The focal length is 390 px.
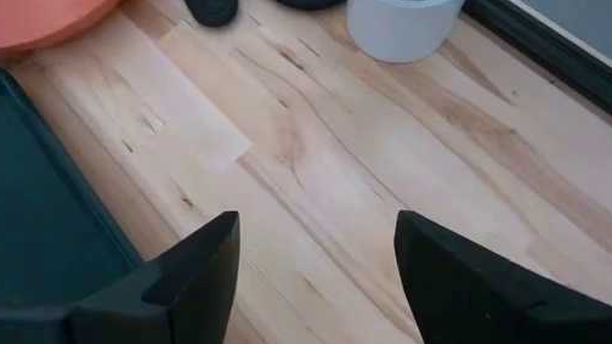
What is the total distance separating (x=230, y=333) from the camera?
294mm

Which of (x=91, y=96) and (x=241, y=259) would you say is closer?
(x=241, y=259)

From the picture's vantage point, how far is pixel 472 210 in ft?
1.044

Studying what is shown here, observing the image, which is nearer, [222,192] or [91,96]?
[222,192]

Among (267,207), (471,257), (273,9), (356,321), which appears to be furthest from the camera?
(273,9)

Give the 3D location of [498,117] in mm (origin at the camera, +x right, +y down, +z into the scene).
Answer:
(162, -46, 341)

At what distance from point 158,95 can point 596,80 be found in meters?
0.376

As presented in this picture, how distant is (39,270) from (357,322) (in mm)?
257

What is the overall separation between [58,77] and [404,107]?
0.329 m

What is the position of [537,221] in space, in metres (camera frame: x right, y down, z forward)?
(0.177, 0.038, 0.315)

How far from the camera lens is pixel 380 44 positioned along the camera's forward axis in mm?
340

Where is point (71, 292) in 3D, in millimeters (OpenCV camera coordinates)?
(-187, 96, 302)

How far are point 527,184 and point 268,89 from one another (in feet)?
0.746

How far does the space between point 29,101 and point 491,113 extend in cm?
40.7

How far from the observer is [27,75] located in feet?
1.200

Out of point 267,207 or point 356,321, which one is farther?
point 267,207

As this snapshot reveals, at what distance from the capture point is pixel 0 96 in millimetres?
357

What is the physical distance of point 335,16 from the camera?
0.377m

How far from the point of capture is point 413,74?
35.6cm

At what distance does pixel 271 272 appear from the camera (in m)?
0.307

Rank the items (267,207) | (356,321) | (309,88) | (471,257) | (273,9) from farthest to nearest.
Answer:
(273,9)
(309,88)
(267,207)
(356,321)
(471,257)

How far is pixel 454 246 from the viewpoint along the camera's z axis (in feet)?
0.280

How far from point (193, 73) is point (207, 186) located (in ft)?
0.367
